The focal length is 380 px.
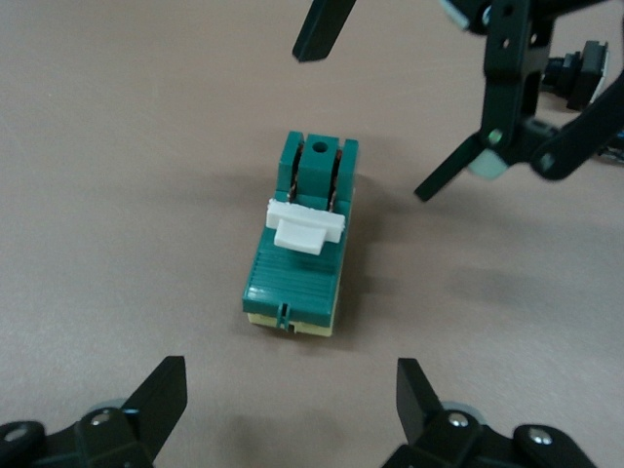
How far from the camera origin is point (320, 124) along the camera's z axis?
29.0 centimetres

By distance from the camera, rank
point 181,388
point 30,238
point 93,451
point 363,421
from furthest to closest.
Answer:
point 30,238
point 363,421
point 181,388
point 93,451

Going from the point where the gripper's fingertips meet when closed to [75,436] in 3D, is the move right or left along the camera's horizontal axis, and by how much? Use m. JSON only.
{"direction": "left", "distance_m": 0.055}

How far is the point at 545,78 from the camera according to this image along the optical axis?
313mm

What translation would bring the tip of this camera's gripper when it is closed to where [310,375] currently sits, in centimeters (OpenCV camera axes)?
(0.8, 0.5, 1.9)

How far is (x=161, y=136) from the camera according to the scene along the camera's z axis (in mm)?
278

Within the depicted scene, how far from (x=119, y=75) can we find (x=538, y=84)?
1.039 feet

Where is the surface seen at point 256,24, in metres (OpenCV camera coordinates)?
(-0.058, -0.212, 0.373)

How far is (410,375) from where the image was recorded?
132mm

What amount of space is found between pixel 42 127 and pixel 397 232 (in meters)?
0.272

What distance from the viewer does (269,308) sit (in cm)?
17.6

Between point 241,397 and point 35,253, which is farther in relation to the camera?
point 35,253

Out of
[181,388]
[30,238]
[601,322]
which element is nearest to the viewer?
[181,388]

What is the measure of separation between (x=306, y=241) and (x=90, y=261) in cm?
13.4

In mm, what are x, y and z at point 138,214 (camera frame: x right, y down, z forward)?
(-111, -15, 237)

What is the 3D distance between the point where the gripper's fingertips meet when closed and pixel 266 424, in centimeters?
2.6

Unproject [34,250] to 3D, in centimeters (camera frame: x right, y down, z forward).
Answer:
(-16.5, 0.7, 22.0)

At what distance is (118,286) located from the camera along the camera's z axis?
0.208m

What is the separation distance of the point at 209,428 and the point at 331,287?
84 millimetres

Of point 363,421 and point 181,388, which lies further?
point 363,421

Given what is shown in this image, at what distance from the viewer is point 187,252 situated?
0.222m

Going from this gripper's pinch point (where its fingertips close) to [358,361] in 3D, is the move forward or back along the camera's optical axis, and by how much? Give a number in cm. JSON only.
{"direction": "forward", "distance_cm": 2.4}

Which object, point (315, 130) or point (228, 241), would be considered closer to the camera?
point (228, 241)

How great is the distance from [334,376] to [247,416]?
45 millimetres

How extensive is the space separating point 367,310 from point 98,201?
18.3 centimetres

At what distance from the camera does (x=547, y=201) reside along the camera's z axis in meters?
0.250

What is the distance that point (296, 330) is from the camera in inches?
7.45
